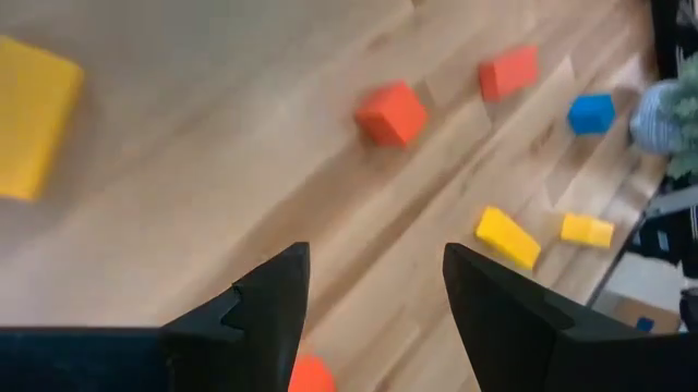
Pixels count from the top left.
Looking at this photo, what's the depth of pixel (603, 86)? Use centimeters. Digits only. 41.9
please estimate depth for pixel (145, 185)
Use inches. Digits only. 6.9
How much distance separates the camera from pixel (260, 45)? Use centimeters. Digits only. 19.2
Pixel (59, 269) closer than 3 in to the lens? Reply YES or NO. NO
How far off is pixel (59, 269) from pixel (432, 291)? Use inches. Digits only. 9.8
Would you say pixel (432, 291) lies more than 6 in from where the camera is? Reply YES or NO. YES
